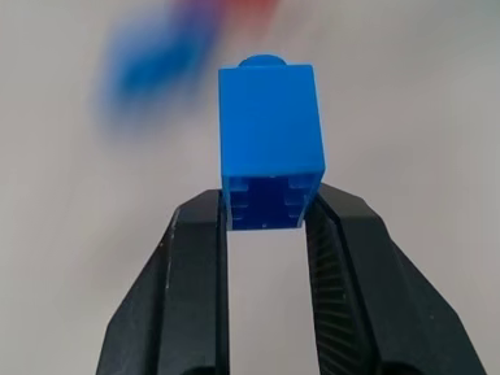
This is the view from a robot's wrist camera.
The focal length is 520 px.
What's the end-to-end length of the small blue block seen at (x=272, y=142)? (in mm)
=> 34 mm.
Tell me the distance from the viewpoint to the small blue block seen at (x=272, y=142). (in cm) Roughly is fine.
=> 9 cm.
